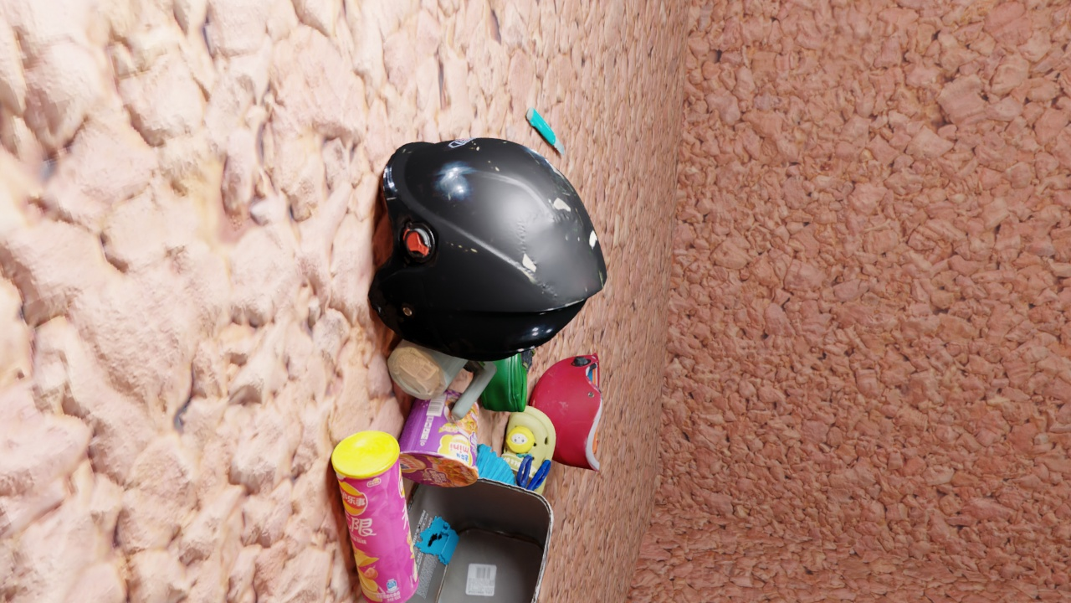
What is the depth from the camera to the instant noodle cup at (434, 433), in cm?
97.2
